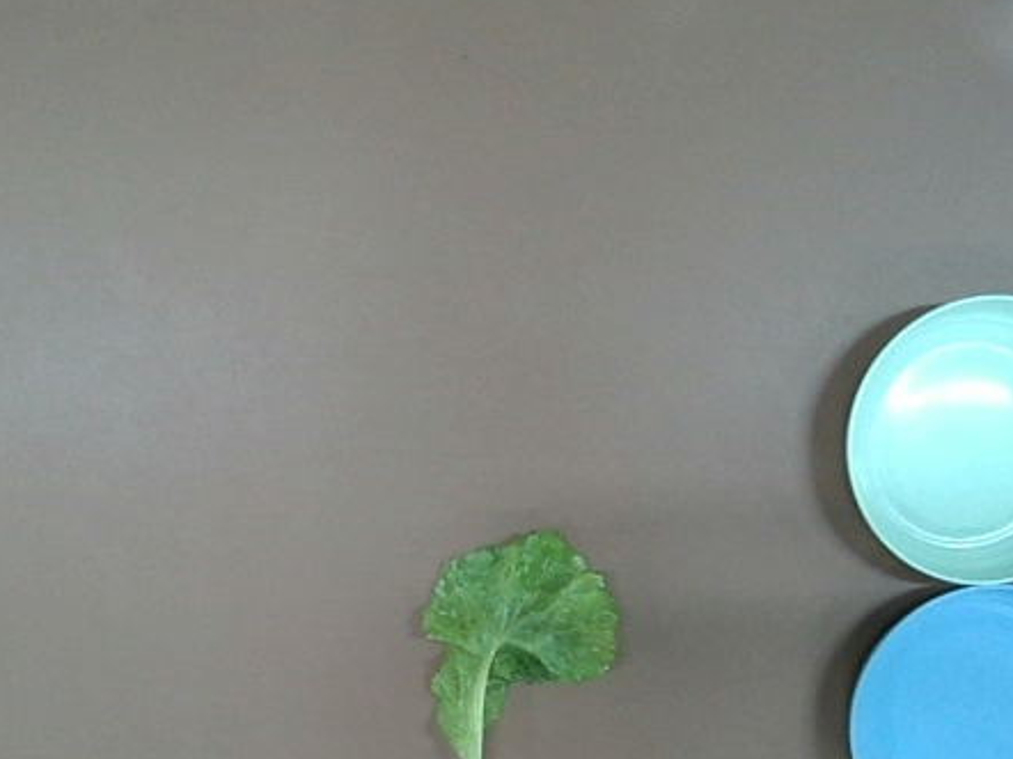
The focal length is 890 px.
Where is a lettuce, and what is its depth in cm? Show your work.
Location: (514, 627)
Opposite edges: (432, 694), (590, 565)
Size in the image = sqrt((590 - 432)^2 + (694 - 565)^2) = 204 px
Actual size ≈ 14.5 cm
Distance from the camera = focal length * actual size / size in the image = 890 * 14.5 / 204 = 63.3 cm
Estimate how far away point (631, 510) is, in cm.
63.1
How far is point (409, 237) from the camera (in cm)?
61.1
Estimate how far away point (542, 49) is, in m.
0.60
